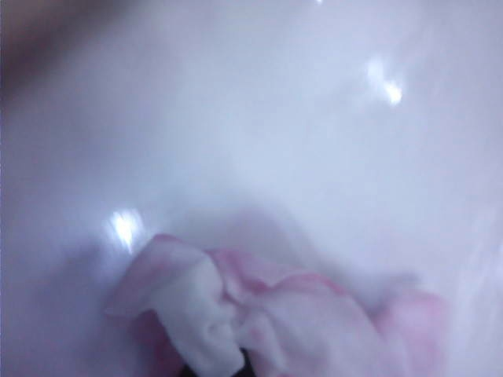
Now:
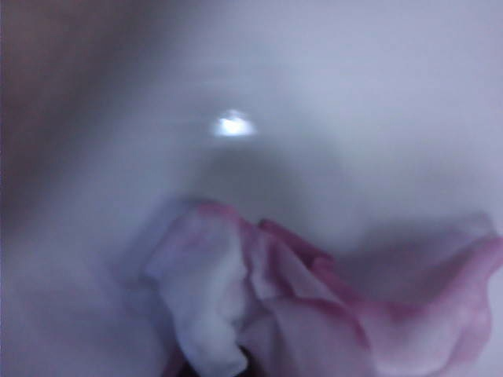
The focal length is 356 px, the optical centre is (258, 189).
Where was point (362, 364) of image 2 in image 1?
out of view
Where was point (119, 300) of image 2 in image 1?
out of view
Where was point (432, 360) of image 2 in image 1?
out of view
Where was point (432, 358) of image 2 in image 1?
out of view
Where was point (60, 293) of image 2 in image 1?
out of view
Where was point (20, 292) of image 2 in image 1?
out of view
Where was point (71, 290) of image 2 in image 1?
out of view
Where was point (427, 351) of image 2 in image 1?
out of view
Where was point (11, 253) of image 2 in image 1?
out of view
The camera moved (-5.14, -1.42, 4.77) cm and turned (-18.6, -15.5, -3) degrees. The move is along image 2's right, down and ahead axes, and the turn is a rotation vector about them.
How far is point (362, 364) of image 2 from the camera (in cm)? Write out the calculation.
Same point in image 1: out of view, so can't triangulate
Depth by eye ≈ 10.2 cm
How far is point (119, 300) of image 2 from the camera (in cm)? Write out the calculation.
Same point in image 1: out of view, so can't triangulate
Depth by eye ≈ 10.3 cm
